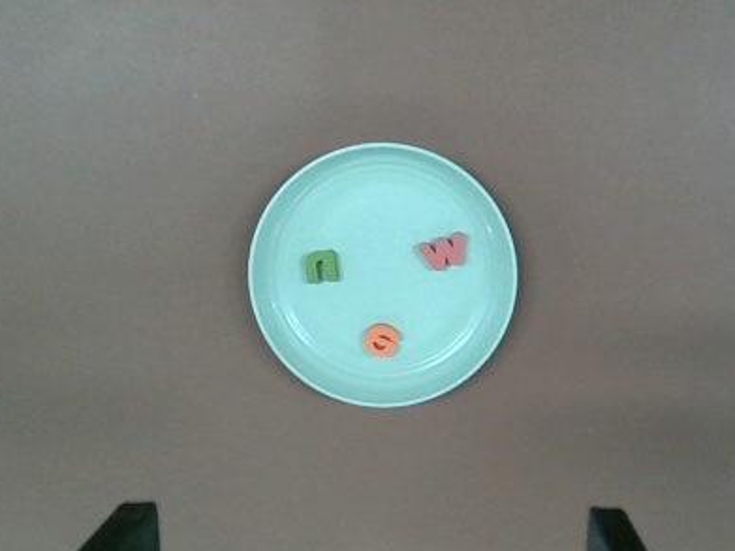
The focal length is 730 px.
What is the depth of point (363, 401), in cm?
55.7
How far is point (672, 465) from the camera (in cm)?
58.3
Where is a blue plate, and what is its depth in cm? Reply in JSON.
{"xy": [382, 269], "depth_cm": 55.7}
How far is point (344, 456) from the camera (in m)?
0.583
